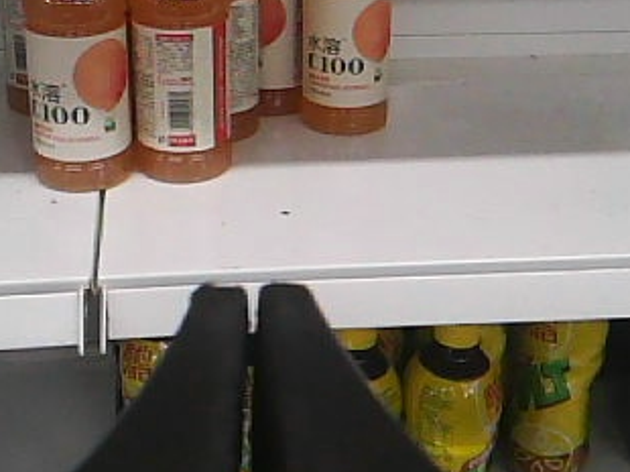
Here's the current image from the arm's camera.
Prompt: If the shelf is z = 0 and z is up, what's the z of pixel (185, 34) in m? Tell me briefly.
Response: Relative to the shelf, the height of pixel (185, 34) is 0.10 m.

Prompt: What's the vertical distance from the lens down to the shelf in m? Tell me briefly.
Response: The camera is 0.30 m above the shelf.

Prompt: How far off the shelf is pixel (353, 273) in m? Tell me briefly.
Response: Relative to the shelf, the height of pixel (353, 273) is 0.00 m.

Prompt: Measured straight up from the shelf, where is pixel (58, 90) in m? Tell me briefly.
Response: Relative to the shelf, the height of pixel (58, 90) is 0.07 m.

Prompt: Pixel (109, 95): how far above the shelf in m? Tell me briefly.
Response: Pixel (109, 95) is 0.06 m above the shelf.

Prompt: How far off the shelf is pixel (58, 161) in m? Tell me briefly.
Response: Pixel (58, 161) is 0.02 m above the shelf.

